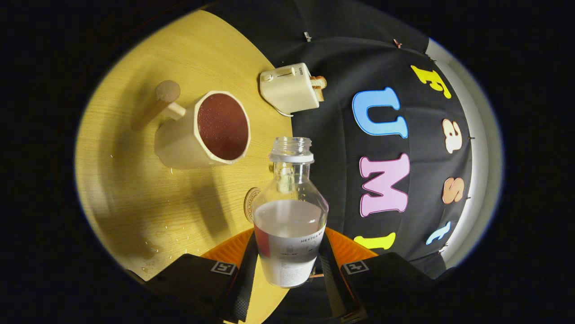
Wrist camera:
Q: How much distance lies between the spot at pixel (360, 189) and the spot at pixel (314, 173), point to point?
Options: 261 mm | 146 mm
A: 261 mm
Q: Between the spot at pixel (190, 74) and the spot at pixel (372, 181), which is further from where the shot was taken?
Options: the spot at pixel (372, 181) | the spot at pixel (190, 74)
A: the spot at pixel (372, 181)
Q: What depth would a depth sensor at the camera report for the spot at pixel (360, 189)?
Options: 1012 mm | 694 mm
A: 694 mm
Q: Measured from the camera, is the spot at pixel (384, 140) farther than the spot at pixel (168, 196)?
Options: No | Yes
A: Yes
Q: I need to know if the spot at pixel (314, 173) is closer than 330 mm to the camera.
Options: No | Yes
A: No
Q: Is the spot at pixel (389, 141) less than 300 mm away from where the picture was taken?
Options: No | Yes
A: No
